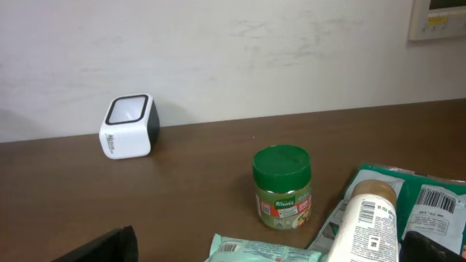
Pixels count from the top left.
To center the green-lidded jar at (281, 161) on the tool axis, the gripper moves 2.1 centimeters to the right and 6.6 centimeters down.
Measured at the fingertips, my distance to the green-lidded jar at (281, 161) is 20.3 centimeters.
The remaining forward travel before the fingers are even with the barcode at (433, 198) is 17.9 centimeters.
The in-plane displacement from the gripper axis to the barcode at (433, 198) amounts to 19.3 centimeters to the right and 10.6 centimeters down.
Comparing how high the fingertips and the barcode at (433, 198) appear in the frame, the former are lower.
